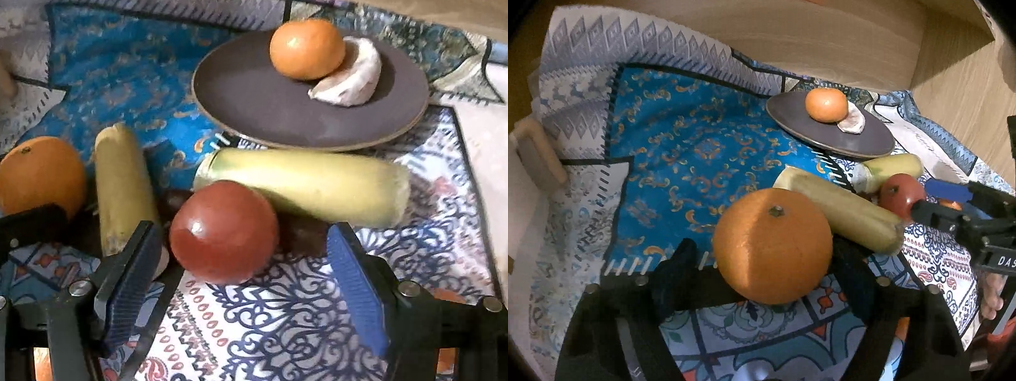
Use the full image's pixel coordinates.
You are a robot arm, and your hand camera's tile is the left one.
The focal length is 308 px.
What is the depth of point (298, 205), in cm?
14.7
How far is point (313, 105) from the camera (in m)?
0.22
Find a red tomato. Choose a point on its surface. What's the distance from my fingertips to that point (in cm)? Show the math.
Where the fingertips would meet: pixel (245, 237), depth ≈ 12.9 cm
Red tomato: pixel (224, 232), depth ≈ 11.8 cm
Forward = object depth − fingertip depth = 11.8 − 12.9 = -1.1 cm
Right of the fingertips ≈ -0.8 cm
Down from the fingertips ≈ -0.5 cm
Straight-line distance = √(forward² + right² + down²) = √((-1.1)² + (-0.8)² + (-0.5)²) = 1.4 cm
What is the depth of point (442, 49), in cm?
26.8
